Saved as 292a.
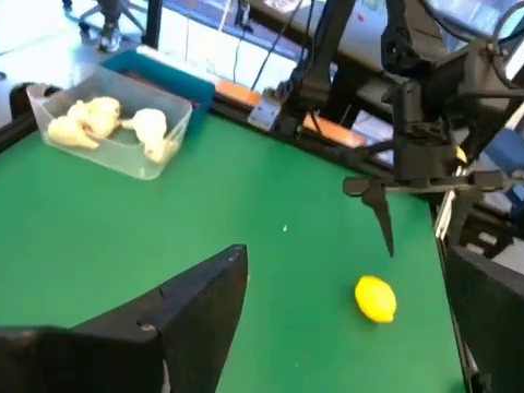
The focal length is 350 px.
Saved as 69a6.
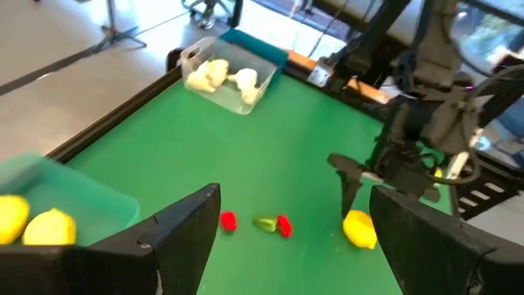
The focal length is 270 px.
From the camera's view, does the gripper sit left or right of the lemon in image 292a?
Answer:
Left.
